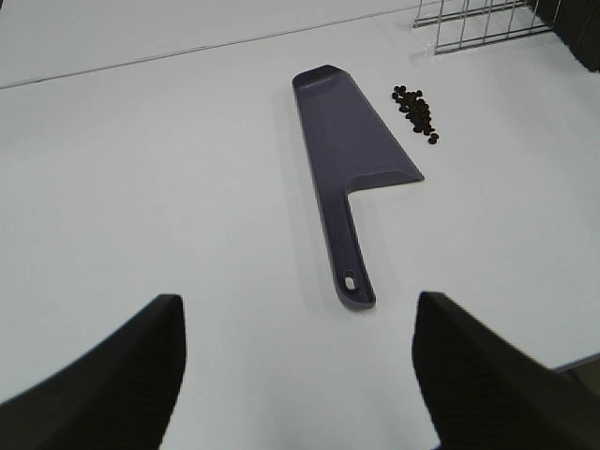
**Question:** How far does the camera sit from the beans at pixel x=417, y=110, in cm? No need to be exact.
**Answer:** 56 centimeters

**Question:** Measure the beans at pixel x=417, y=110 to the spot at x=394, y=272, straight line. [cm] No need to be exact.
**Answer:** 23 centimeters

**Question:** What's the distance to the spot at x=339, y=36 from the camera position, in cm? No need to be exact.
**Answer:** 68 centimeters

